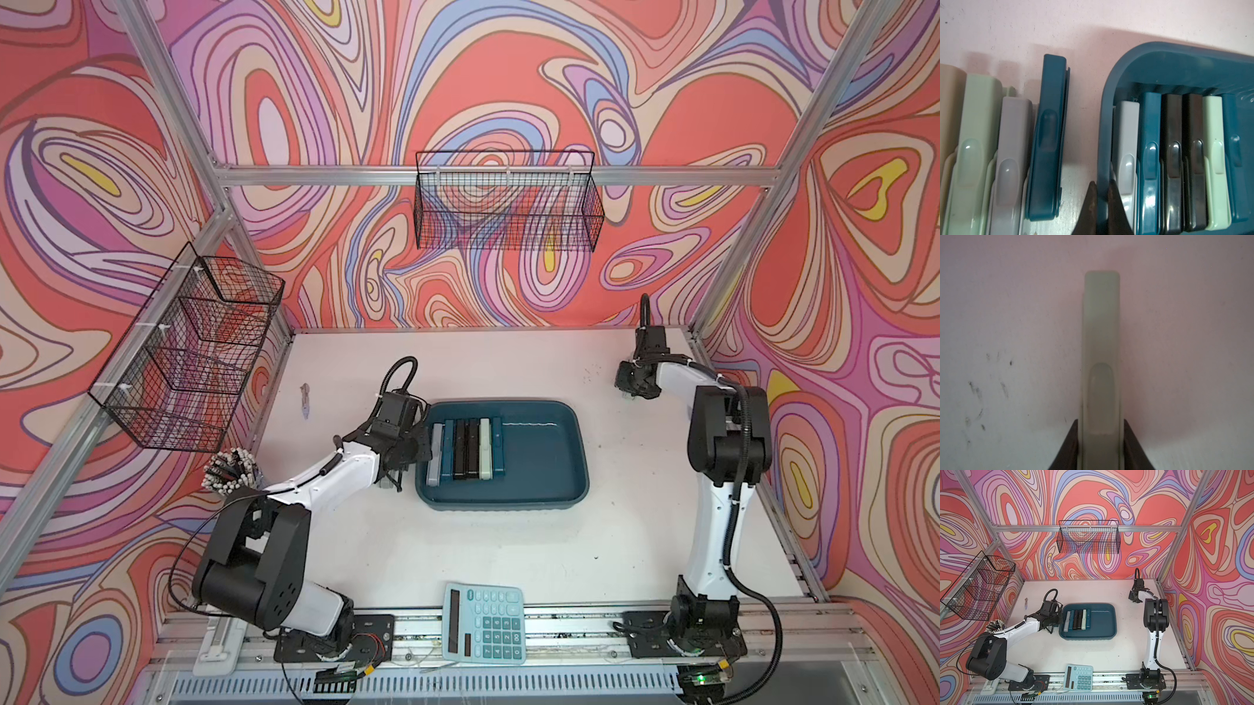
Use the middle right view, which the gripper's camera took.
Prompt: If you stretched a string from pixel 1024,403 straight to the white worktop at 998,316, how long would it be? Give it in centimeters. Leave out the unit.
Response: 7.2

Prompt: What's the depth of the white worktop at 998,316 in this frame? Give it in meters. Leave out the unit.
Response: 0.114

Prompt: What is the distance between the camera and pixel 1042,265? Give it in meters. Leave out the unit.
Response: 0.114

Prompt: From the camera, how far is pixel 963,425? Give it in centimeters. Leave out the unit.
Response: 10.9

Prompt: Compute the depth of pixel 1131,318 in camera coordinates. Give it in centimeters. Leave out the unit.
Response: 10.3

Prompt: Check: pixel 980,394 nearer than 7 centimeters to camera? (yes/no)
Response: no

